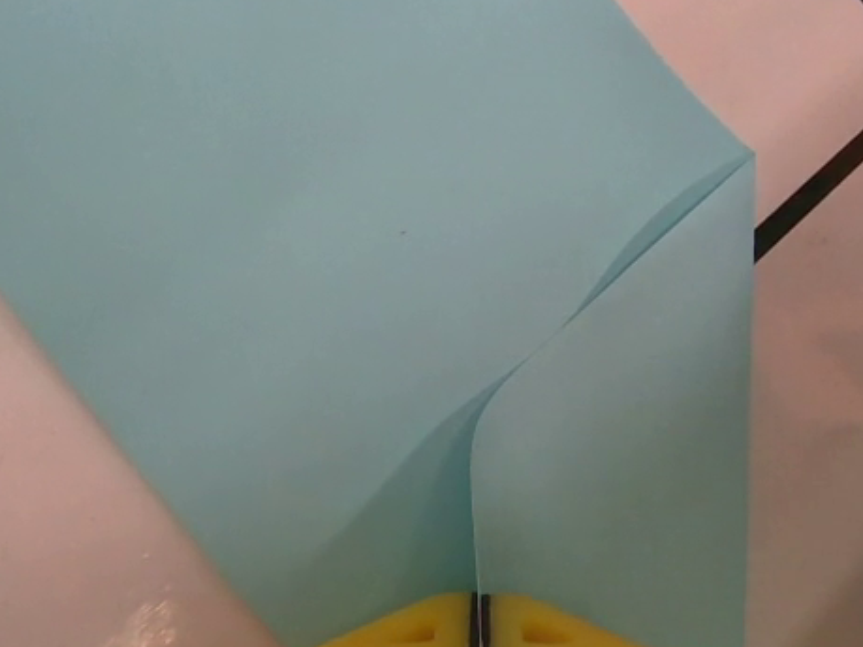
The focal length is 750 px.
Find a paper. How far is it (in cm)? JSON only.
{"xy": [290, 170], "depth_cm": 9.8}
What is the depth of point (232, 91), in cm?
9.8
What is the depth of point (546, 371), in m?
0.103
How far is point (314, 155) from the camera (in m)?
0.099
